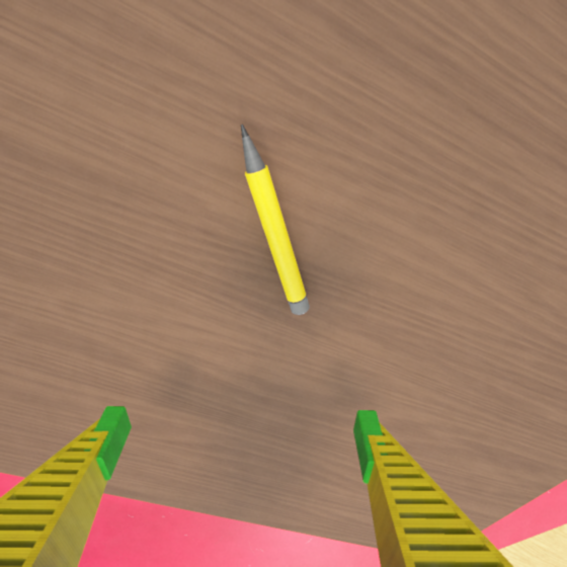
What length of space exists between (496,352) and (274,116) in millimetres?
175

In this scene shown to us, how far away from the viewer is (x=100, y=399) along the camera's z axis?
0.217 metres

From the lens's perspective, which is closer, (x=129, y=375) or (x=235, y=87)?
(x=235, y=87)

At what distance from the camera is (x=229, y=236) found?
159 mm

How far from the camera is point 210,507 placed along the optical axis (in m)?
0.292

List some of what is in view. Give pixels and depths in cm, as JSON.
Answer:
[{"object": "pen", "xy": [273, 225], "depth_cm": 14.7}]

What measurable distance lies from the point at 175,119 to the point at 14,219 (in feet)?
0.280

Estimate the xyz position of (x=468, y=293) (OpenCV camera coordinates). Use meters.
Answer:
(0.093, 0.005, 0.179)

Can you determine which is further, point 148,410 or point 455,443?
point 455,443

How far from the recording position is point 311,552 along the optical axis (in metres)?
0.343

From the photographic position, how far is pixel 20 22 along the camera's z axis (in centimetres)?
11.6

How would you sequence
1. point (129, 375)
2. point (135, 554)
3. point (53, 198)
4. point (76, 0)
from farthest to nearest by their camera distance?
1. point (135, 554)
2. point (129, 375)
3. point (53, 198)
4. point (76, 0)

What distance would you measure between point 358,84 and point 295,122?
26mm

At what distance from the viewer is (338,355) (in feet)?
0.658

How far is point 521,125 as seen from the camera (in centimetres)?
13.6

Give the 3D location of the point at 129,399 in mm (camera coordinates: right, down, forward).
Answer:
(-95, 71, 218)

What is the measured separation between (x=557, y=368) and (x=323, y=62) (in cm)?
21.3

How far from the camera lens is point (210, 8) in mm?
115
